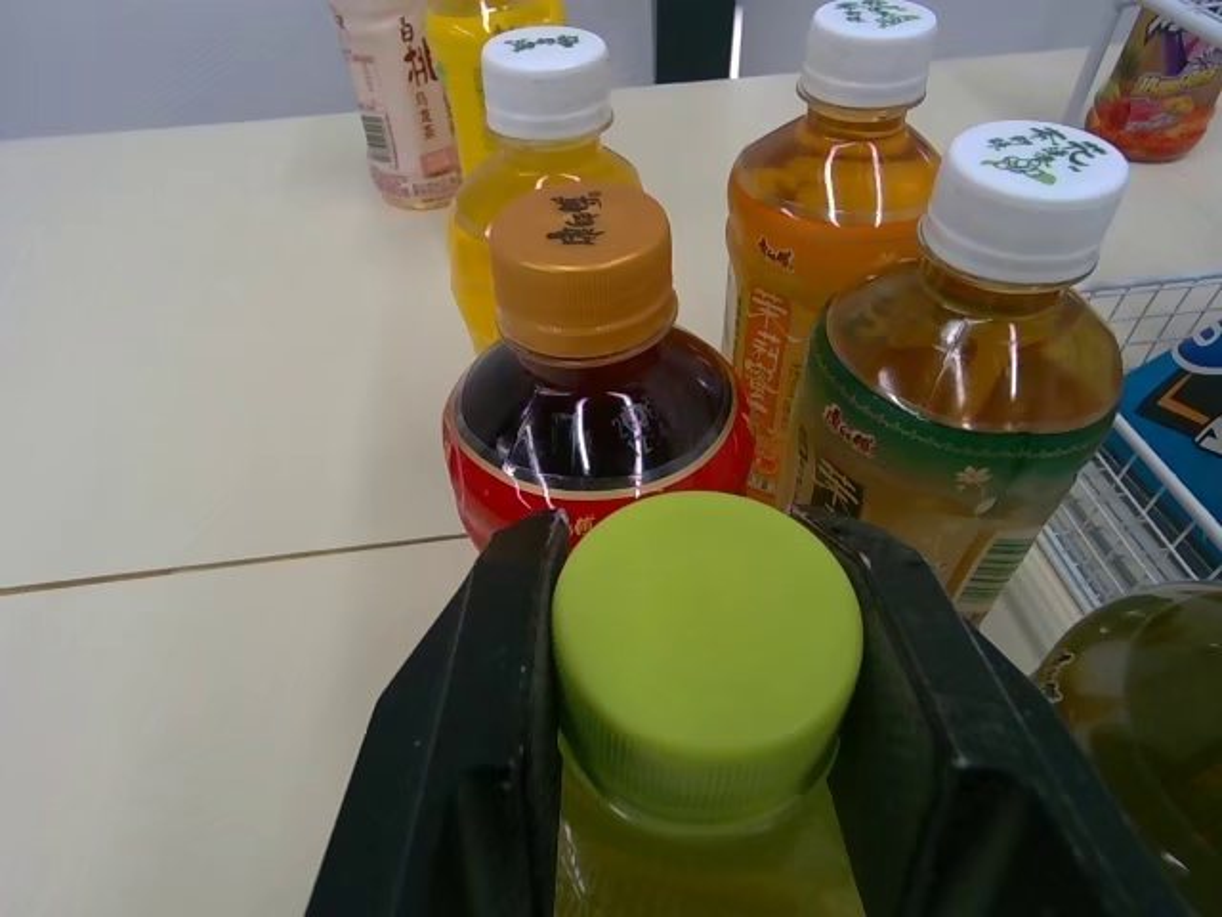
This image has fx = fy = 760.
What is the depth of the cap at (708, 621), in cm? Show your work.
Real size ≈ 3.4 cm
Opposite edges: (708, 493), (708, 822)
Apparent size = 822 - 493 = 329 px
Distance from the camera = focal length * real size / apparent size = 760 * 3.4 / 329 = 7.9 cm
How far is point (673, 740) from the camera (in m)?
0.065
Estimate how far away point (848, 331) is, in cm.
15.4
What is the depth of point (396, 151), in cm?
40.9
